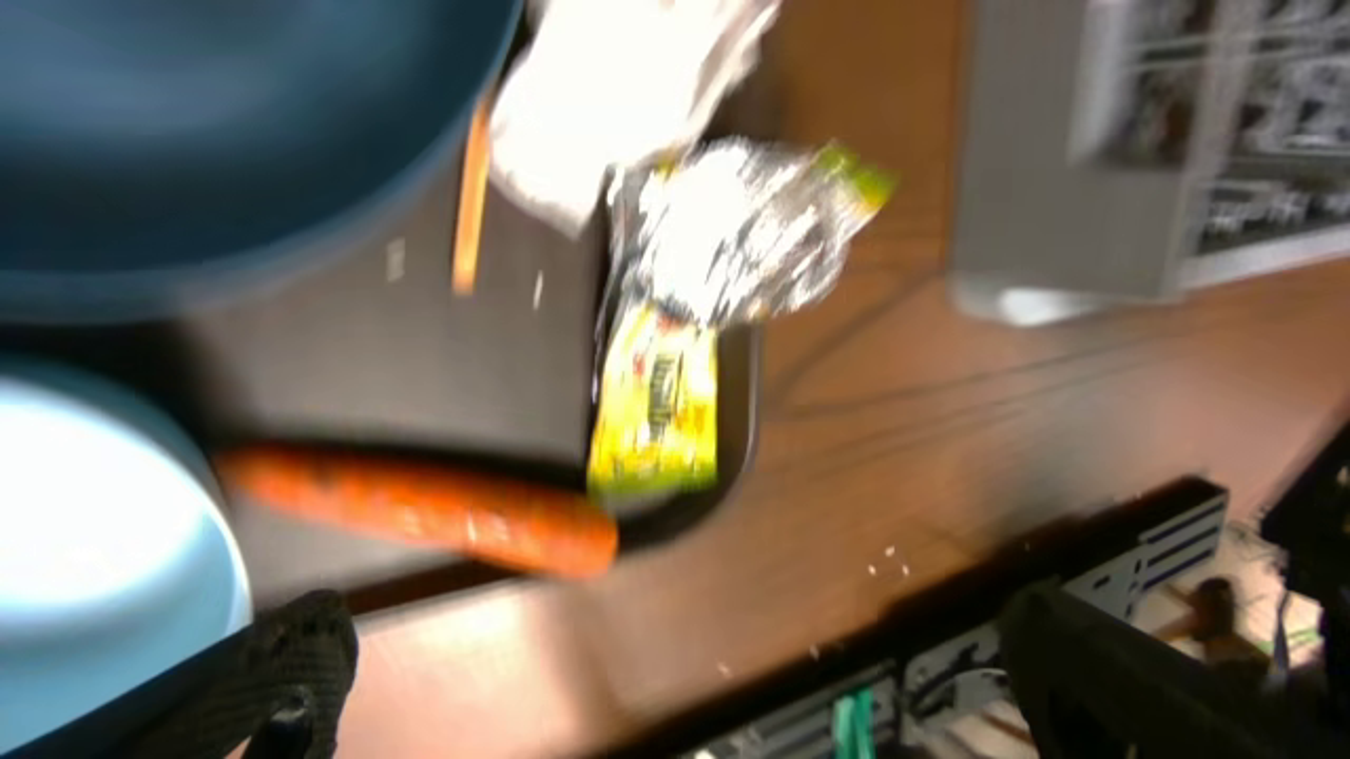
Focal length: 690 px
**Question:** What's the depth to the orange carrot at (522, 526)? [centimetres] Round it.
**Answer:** 23 centimetres.

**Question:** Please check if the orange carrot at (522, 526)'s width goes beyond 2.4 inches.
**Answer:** No.

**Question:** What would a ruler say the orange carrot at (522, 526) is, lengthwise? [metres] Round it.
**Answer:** 0.13 metres.

